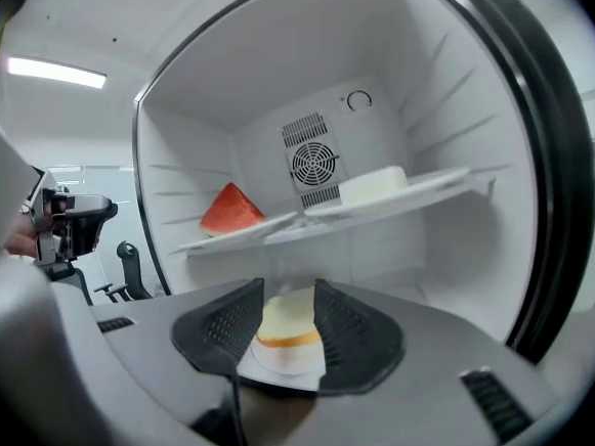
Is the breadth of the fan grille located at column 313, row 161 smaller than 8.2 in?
Yes
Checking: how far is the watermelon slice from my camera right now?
Approx. 7.0 in
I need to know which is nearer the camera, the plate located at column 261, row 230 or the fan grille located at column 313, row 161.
The plate
